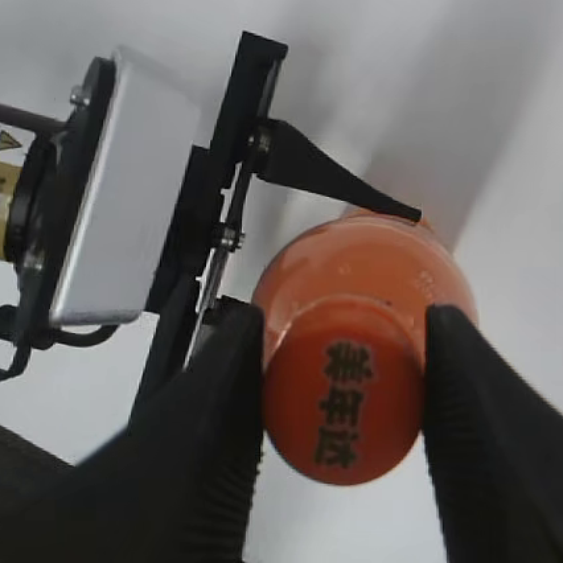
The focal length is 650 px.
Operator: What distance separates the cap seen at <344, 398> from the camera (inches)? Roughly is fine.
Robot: It's about 4 inches away.
